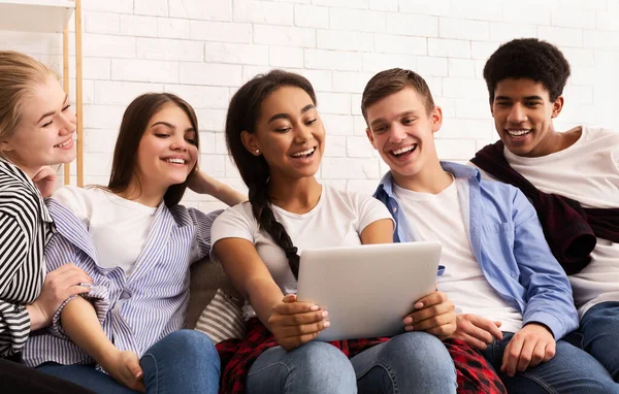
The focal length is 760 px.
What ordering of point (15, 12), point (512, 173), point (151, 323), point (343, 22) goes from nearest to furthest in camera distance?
point (151, 323) < point (512, 173) < point (15, 12) < point (343, 22)

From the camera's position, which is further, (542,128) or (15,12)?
(15,12)

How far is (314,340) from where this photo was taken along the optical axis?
148cm

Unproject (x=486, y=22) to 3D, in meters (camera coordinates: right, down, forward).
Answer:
(0.89, -0.88, 3.79)

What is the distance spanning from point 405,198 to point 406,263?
2.00ft

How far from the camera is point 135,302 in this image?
1.73 metres

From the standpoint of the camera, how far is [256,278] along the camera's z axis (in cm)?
164

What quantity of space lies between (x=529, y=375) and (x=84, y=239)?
40.9 inches

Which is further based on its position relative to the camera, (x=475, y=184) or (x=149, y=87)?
(x=149, y=87)

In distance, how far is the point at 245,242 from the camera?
1749 mm

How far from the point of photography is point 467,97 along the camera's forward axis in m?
3.73

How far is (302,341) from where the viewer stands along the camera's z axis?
4.72 ft

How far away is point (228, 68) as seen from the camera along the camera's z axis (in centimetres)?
335

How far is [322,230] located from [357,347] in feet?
1.00

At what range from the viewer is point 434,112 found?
82.8 inches

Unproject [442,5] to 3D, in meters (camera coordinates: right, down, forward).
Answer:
(0.65, -0.94, 3.71)

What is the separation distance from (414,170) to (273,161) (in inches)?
14.7

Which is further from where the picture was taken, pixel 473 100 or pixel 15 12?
pixel 473 100

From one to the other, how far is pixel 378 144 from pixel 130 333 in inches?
31.7

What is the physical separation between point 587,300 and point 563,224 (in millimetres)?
205

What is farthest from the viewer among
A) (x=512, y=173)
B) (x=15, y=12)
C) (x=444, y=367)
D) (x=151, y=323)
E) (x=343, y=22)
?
(x=343, y=22)

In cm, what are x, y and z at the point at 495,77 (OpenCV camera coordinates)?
(55, -35, 225)

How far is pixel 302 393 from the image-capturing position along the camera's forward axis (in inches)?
53.9
